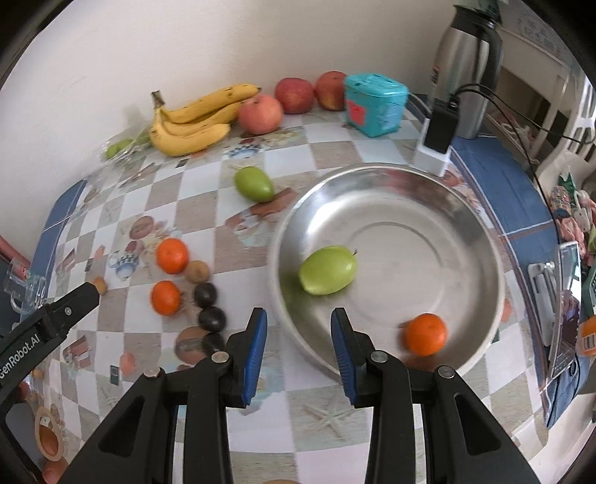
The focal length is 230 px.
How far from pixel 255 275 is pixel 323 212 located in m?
0.099

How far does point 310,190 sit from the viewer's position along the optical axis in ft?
0.753

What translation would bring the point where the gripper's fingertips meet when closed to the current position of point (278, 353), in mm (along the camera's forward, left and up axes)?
(64, 18, -51)

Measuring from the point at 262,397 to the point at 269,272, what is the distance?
4.49 inches

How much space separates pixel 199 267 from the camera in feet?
0.728

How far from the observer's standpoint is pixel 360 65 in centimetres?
34.5

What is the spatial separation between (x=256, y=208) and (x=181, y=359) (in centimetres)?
19.2

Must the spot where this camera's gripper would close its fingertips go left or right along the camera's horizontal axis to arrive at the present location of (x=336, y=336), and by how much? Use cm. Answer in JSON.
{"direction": "right", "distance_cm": 1.8}

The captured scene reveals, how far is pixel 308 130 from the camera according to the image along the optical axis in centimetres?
33.3

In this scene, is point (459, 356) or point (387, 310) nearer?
point (459, 356)

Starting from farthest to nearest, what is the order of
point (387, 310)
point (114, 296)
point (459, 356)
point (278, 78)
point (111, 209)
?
point (278, 78) → point (111, 209) → point (114, 296) → point (387, 310) → point (459, 356)

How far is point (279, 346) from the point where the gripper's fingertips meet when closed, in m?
0.082

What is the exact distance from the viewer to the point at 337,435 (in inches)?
5.96

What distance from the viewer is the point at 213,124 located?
0.339 metres

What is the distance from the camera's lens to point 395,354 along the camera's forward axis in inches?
6.99

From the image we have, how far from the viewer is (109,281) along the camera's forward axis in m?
0.251

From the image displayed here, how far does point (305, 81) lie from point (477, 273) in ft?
1.323

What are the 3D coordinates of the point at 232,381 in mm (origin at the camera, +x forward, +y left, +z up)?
(71, 23, -45)

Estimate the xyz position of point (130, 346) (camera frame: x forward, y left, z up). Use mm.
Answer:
(205, 199, -108)

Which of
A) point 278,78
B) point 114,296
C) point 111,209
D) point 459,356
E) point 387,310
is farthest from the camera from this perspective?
point 278,78

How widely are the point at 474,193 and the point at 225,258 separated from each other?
13.67 inches

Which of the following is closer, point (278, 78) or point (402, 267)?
point (402, 267)

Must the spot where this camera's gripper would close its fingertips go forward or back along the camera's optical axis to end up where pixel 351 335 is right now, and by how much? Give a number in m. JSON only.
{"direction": "back", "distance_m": 0.037}

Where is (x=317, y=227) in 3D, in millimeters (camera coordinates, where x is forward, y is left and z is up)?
(240, -22, 30)

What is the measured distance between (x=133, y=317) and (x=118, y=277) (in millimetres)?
75

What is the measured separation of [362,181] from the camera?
244 millimetres

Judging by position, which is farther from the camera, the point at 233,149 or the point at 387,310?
the point at 233,149
